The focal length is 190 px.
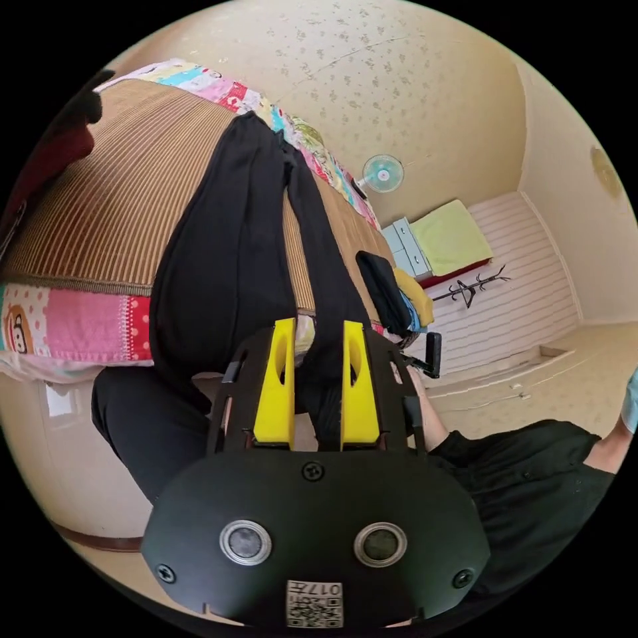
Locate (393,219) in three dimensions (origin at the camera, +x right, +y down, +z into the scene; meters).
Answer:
(1.010, -1.466, 2.266)

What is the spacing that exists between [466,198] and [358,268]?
2.700m

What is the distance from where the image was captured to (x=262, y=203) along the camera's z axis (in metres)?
0.360

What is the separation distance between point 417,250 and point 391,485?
2610mm

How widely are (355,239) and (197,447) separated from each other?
0.950 meters

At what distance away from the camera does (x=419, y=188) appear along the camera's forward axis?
5.647 ft

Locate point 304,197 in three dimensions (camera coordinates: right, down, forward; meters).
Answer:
(-0.056, -0.416, 0.528)

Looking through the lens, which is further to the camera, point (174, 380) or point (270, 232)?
point (270, 232)

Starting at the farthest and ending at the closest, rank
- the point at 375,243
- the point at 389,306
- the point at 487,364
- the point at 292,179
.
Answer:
the point at 487,364 → the point at 375,243 → the point at 389,306 → the point at 292,179

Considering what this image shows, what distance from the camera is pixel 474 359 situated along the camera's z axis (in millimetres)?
2085

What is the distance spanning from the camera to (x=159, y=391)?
0.590ft

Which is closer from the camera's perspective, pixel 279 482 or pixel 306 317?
pixel 279 482

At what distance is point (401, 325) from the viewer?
2.500 feet

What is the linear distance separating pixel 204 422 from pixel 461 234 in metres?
2.895

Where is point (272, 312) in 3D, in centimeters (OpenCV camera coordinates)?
(-8.0, -2.2, 30.4)

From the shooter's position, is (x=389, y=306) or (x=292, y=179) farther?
(x=389, y=306)

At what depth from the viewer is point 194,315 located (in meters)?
0.210

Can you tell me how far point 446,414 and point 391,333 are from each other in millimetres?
1033

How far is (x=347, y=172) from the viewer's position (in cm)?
142.5

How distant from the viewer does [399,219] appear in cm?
226.8

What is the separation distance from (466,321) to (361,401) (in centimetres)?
287.6

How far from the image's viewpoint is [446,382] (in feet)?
7.412

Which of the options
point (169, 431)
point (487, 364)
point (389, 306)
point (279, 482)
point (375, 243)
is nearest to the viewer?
point (279, 482)
